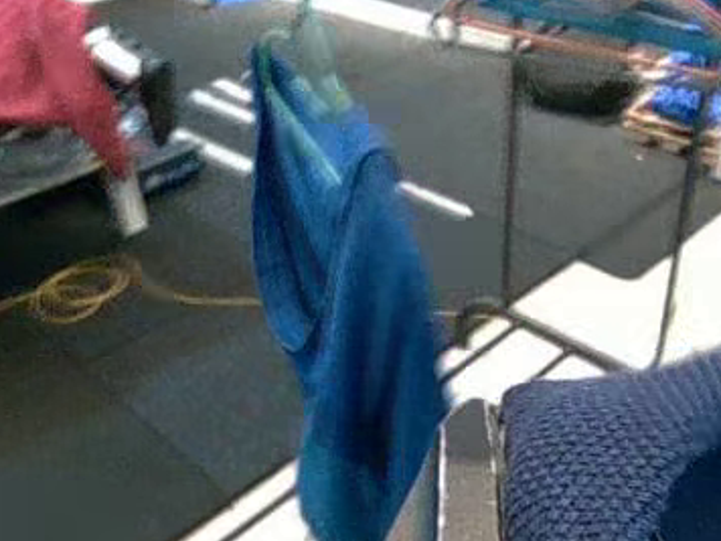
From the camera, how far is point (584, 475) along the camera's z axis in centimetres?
7.1

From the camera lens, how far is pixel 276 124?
590mm

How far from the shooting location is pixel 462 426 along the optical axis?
8.2 cm

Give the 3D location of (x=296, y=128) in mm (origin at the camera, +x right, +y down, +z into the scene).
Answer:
(-42, -97, 576)

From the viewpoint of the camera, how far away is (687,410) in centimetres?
7.7

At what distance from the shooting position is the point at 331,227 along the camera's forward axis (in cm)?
56.8

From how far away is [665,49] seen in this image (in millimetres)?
698

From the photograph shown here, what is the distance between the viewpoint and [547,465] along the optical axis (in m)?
0.073

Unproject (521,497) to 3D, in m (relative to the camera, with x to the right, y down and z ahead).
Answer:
(0.014, 0.020, 0.072)

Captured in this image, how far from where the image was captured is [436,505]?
74 millimetres

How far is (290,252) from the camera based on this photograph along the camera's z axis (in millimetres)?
640
